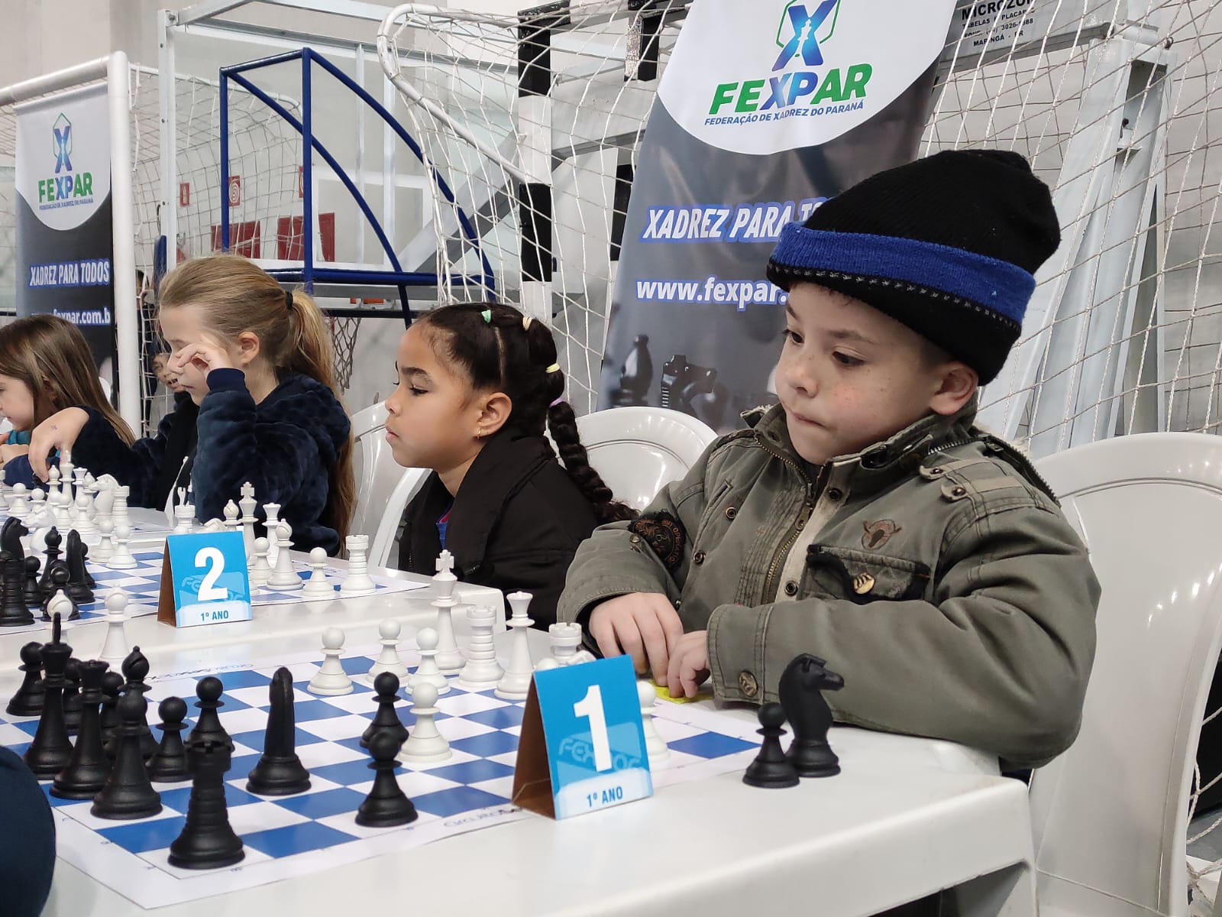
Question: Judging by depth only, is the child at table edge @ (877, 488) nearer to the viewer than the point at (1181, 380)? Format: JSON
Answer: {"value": true}

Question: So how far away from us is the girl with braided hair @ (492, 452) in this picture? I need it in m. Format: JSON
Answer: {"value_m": 2.459}

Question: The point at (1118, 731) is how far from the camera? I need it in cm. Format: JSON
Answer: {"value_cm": 176.3}

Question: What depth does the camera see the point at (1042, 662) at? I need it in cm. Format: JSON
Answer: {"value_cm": 155.9}

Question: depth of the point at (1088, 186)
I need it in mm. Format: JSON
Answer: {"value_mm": 2690}

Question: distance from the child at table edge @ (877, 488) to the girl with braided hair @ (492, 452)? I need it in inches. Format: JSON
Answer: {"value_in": 32.7}

